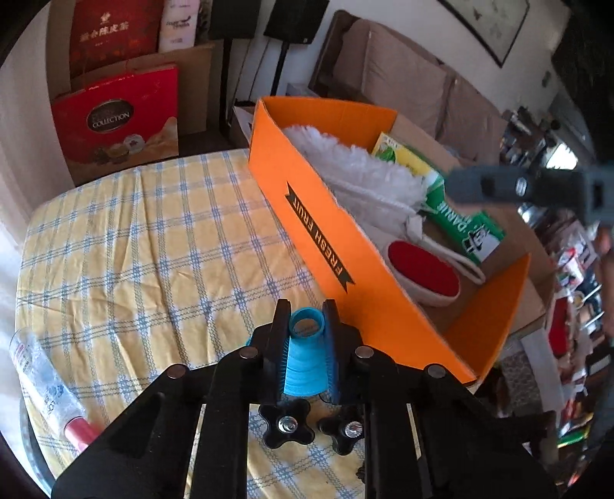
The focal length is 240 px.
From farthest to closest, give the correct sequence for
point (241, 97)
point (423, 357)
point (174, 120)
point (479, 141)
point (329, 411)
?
point (479, 141) → point (241, 97) → point (174, 120) → point (329, 411) → point (423, 357)

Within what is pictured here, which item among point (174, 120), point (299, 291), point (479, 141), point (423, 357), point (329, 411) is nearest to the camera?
point (423, 357)

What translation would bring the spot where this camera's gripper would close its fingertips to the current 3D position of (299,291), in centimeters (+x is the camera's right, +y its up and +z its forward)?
(-0.4, 0.0, 6.9)

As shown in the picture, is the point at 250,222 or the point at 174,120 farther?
the point at 174,120

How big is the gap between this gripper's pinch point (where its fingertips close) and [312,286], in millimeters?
75

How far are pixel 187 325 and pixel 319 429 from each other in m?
0.12

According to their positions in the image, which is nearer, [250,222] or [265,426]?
[265,426]

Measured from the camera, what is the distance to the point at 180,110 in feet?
1.53

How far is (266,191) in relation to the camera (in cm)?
23.9

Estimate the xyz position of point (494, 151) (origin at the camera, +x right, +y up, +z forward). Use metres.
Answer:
(1.328, 0.698, 1.144)

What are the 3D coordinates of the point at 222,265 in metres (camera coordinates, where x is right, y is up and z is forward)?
(-0.070, -0.013, 0.193)

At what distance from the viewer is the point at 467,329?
169mm

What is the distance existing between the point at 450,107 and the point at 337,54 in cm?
62.4

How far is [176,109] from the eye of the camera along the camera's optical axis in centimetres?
39.3

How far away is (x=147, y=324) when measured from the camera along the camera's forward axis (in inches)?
5.78

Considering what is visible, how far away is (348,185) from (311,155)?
4.8cm

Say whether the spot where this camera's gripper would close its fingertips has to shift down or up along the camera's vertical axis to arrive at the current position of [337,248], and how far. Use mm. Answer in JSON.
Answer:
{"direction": "up", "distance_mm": 37}

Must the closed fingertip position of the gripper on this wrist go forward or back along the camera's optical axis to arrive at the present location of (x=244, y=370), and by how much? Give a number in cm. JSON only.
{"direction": "back", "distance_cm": 6.6}

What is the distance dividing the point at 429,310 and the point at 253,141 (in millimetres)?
261

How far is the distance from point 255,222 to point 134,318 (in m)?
0.14

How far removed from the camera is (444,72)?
0.71m

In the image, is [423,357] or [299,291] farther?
[299,291]

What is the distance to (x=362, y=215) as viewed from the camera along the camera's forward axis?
9.67 inches

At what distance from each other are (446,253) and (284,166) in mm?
211

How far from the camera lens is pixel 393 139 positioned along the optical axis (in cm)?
29.3

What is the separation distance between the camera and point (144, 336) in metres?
0.14

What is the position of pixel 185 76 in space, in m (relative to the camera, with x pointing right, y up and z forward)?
(-0.283, 0.417, 0.397)
